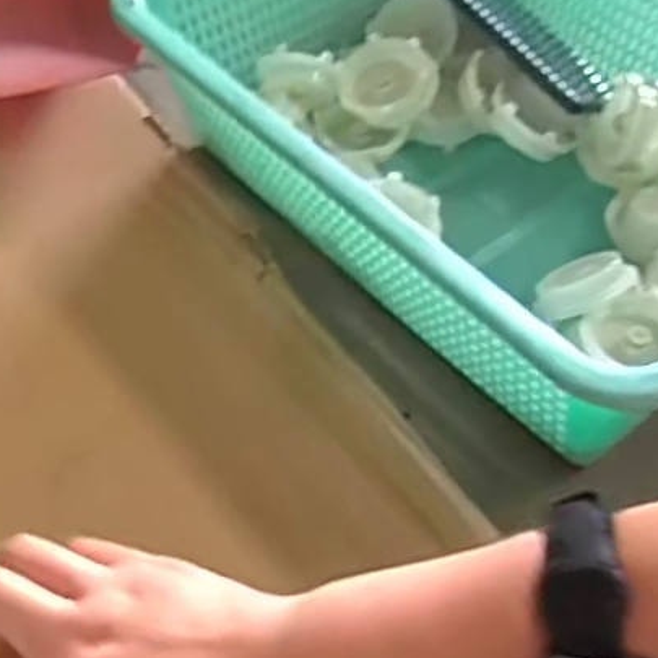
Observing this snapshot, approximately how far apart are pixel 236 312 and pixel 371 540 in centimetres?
15.4

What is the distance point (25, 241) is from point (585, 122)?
34.6cm

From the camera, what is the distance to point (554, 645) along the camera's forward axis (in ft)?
1.039

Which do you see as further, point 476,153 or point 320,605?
point 476,153

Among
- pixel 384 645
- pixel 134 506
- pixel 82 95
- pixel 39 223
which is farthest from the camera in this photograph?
pixel 82 95

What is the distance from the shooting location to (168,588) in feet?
1.231

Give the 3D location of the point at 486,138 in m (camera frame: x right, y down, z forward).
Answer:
(0.100, -0.121, 0.626)

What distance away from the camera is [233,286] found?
569 millimetres

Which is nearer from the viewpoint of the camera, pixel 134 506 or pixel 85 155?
pixel 134 506

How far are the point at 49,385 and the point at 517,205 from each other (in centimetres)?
29.0

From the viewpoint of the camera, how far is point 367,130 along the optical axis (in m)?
0.628

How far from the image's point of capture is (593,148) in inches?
23.45

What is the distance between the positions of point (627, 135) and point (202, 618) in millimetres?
375

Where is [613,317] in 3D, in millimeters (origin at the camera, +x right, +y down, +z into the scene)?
(146, -6, 505)

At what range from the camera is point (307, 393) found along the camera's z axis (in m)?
0.527

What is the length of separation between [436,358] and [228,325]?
11.6 centimetres

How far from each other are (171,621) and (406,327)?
237 mm

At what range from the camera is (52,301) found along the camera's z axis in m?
0.566

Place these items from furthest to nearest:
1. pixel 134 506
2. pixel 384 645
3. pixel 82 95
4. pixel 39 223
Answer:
1. pixel 82 95
2. pixel 39 223
3. pixel 134 506
4. pixel 384 645

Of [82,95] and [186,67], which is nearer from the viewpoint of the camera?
[186,67]

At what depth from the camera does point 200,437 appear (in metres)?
0.517

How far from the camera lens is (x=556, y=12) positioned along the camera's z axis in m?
0.643

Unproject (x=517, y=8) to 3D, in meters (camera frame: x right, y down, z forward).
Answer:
(0.128, -0.218, 0.665)
